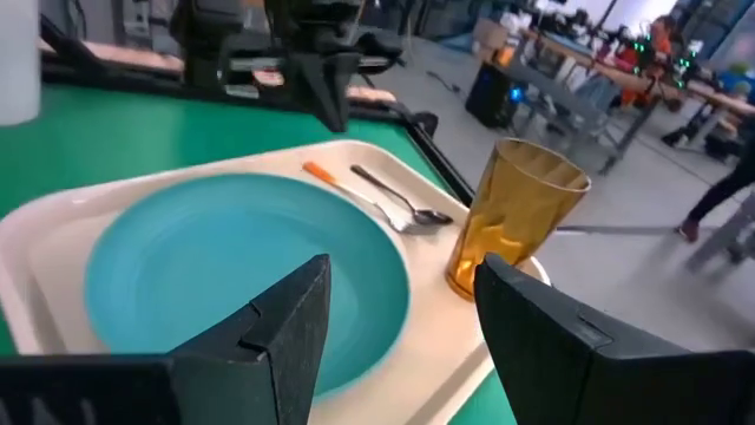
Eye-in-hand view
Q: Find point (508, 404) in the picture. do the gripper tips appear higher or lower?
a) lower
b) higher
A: b) higher
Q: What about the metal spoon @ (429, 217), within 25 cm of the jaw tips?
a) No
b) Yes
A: a) No
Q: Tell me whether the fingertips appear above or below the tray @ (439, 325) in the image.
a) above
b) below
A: a) above
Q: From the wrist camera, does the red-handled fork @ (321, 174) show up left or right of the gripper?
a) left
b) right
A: a) left
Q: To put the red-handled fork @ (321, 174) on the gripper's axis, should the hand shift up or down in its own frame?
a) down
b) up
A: a) down
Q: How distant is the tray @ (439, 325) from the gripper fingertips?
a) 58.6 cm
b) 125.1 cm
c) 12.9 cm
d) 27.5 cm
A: d) 27.5 cm
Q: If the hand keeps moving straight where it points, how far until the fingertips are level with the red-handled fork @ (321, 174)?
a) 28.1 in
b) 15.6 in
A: b) 15.6 in
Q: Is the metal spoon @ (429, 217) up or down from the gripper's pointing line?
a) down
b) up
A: a) down
